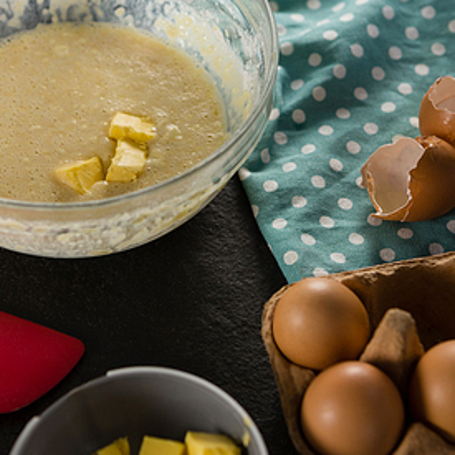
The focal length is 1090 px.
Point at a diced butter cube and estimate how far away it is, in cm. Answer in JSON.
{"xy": [209, 450], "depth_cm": 42.9}
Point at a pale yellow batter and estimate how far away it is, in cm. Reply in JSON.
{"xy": [71, 110], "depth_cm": 55.4}
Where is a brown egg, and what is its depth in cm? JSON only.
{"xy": [416, 179], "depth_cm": 51.3}
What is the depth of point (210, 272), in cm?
52.3
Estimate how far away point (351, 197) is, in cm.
55.2
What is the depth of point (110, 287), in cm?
51.6
